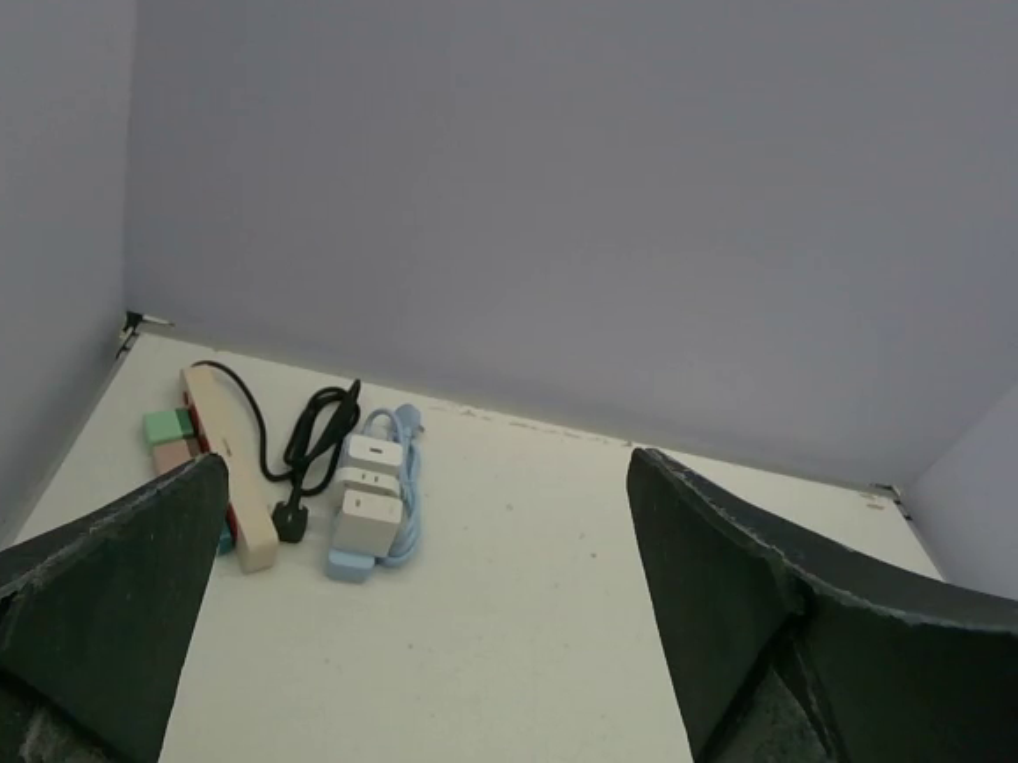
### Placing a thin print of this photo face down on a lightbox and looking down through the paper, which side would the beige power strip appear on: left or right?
right

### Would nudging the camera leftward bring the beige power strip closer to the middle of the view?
yes

